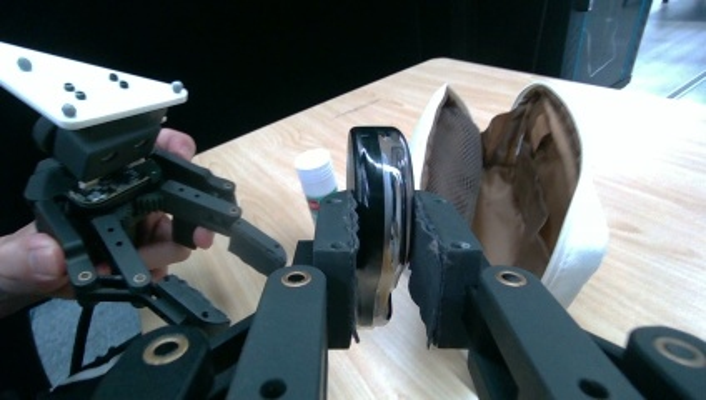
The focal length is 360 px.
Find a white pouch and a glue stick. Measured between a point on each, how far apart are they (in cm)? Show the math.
White pouch: at (523, 167), depth ≈ 27.7 cm
Glue stick: at (312, 162), depth ≈ 25.6 cm
Offset across the image ≈ 16.0 cm
Depth offset = 27.7 − 25.6 = 2.1 cm
Straight-line distance = √(offset across the image² + depth offset²) = √(16.0² + 2.1²) = 16.1 cm
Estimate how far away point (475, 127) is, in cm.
31.7
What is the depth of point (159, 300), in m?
0.173
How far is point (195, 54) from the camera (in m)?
0.968
